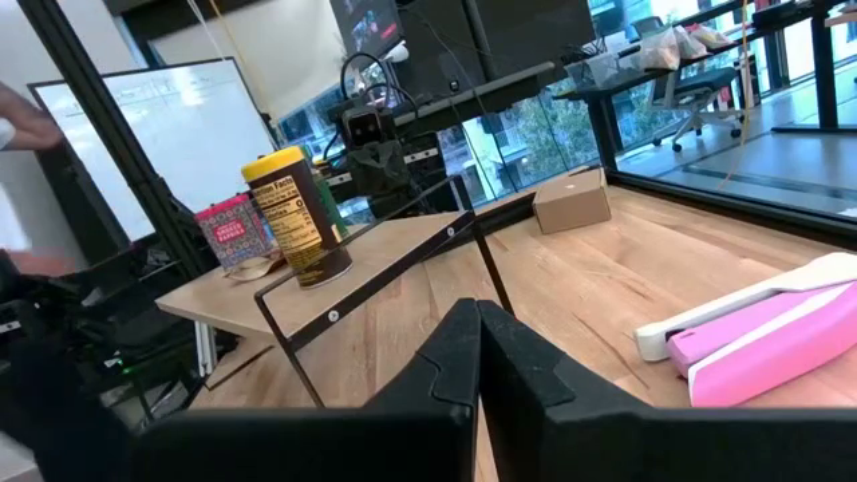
Fingertips: closer than 4 inches to the black frame bar at (328, 316)? Return a boolean.
false
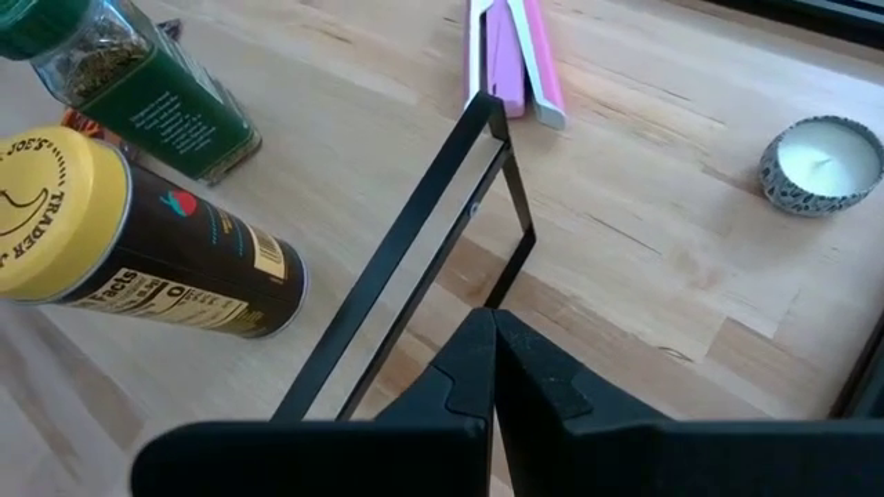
Fingertips: closer than 10 inches to the green-lidded jar? Return a boolean.
true
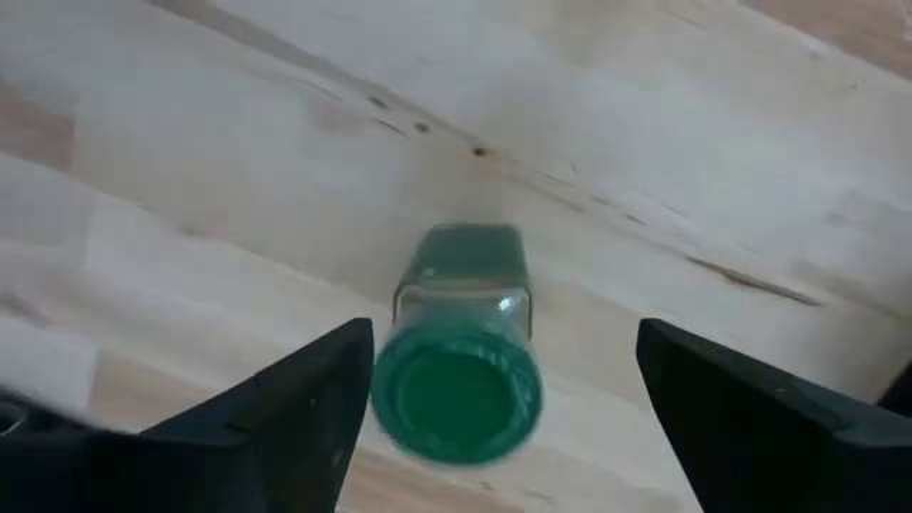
Fingertips: closer than 0.3 inches to the green-lidded jar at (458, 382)? Return a boolean.
false
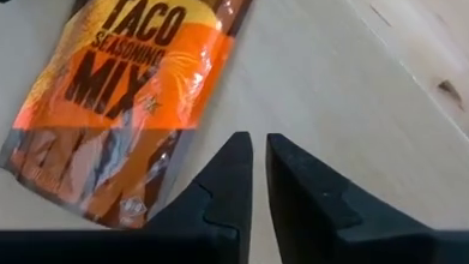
Fingertips: closer than 4 inches to the packet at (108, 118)? Return a boolean.
true
